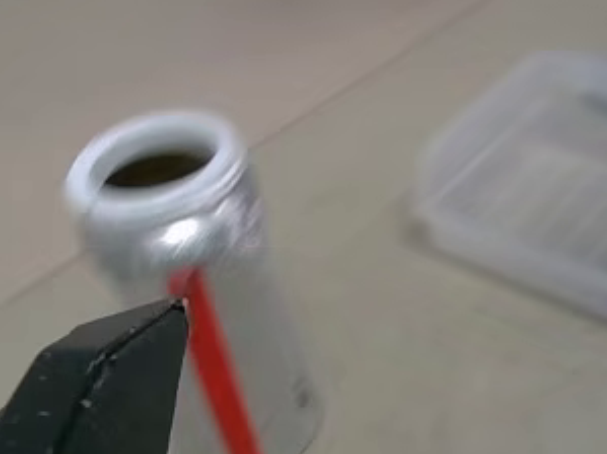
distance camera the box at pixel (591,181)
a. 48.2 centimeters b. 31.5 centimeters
b
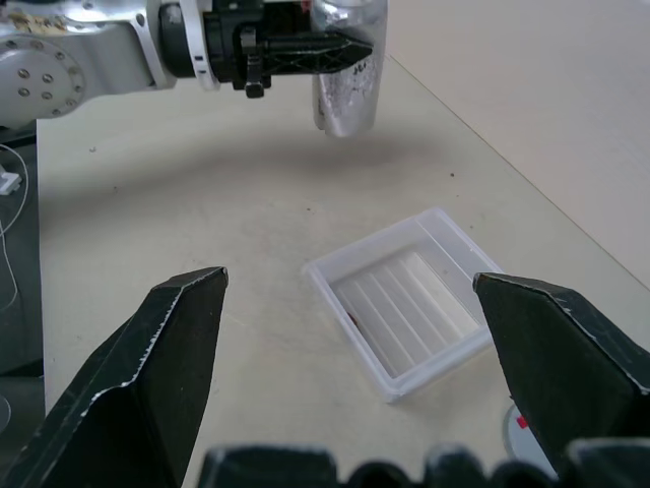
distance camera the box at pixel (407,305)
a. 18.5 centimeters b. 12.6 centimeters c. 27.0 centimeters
c
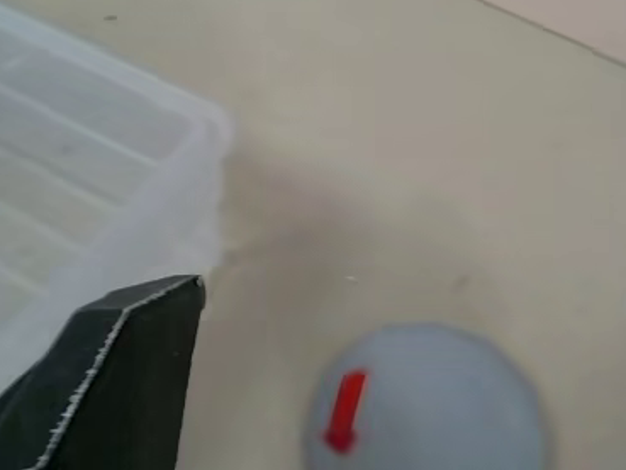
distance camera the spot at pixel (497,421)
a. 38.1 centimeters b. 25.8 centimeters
b
